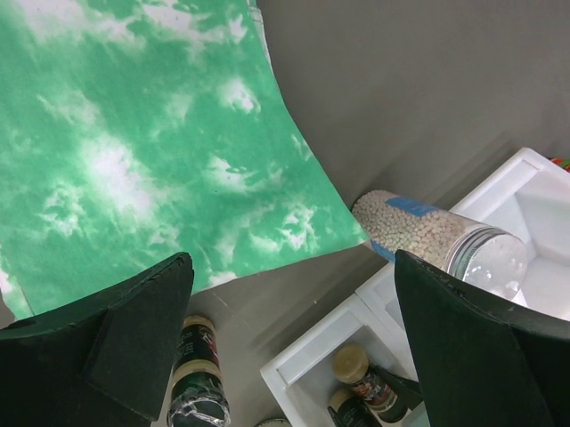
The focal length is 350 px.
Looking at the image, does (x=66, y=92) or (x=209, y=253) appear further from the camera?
(x=209, y=253)

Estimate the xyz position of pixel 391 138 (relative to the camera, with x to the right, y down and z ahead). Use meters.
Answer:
(0.101, -0.075, 0.344)

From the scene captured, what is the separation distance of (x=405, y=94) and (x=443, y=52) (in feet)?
0.191

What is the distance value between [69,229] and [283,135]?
0.170 m

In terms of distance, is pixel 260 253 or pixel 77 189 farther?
pixel 260 253

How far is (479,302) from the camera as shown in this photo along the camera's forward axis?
0.088 metres

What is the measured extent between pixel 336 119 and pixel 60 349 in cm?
29.1

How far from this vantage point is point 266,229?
281mm

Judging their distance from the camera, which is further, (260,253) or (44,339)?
(260,253)

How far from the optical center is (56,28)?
210 mm

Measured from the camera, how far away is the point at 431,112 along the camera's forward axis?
352 mm

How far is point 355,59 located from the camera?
0.311m

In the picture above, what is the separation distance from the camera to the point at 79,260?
0.248 m

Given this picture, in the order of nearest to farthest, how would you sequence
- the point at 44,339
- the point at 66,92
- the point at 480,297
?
the point at 44,339 → the point at 480,297 → the point at 66,92

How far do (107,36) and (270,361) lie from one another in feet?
0.974

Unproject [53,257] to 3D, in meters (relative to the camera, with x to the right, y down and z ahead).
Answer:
(-0.165, 0.030, 0.240)

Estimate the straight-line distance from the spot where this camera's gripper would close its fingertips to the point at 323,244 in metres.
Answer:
0.143

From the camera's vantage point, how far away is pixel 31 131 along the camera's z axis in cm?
22.0

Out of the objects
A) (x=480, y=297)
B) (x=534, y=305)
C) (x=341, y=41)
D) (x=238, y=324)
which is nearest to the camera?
(x=480, y=297)

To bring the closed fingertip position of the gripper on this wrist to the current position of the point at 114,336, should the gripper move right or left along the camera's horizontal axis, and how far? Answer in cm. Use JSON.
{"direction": "left", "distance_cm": 4.4}

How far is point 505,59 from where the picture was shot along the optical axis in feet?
1.199

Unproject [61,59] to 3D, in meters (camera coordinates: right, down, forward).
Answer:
(-0.143, -0.097, 0.216)

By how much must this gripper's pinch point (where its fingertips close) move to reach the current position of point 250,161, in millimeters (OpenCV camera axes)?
(-32, -61, 125)

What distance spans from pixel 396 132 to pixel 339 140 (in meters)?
0.063

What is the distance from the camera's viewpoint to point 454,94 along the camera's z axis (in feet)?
1.167

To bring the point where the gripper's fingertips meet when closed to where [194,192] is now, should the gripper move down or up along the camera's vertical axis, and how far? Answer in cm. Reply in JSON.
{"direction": "up", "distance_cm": 3.6}

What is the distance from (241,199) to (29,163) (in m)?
0.144
